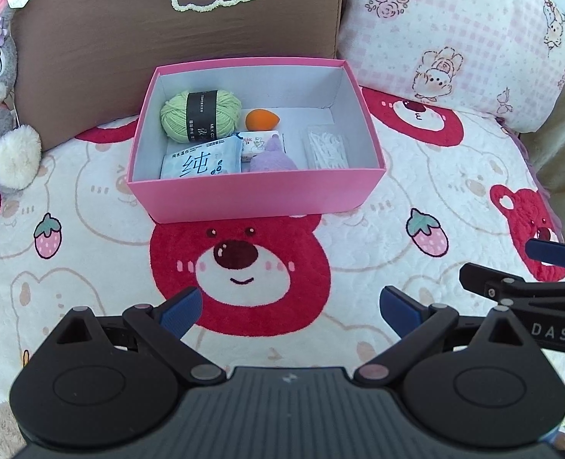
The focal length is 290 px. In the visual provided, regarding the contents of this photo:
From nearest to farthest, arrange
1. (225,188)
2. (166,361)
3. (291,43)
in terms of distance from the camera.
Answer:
(166,361) < (225,188) < (291,43)

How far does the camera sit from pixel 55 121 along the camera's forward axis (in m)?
0.358

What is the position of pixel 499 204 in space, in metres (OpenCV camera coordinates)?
(0.398, -0.042, 0.414)

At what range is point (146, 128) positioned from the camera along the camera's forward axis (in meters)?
0.324

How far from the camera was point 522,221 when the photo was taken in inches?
15.67

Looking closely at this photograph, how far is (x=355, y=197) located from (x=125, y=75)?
0.396 m

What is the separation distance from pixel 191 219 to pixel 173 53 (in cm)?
25.5

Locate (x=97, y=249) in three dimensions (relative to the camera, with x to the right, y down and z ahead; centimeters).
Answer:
(-26.0, 2.9, 34.0)

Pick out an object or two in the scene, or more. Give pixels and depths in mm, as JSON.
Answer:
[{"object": "small printed packet", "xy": [257, 141], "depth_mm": 400}, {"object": "green yarn ball", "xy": [199, 115], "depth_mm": 363}, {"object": "pink box", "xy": [255, 195], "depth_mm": 320}, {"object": "orange sponge", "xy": [261, 120], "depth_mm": 405}]

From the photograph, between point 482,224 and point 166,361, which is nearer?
point 166,361

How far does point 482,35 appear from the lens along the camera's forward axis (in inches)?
13.73

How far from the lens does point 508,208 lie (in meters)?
0.410

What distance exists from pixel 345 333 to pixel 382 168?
197 millimetres

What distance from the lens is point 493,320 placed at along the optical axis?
0.072m

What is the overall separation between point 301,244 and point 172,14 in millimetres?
385

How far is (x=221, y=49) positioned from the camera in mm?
362

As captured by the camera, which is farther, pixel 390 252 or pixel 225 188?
pixel 390 252

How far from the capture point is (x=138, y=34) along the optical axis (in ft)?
1.031
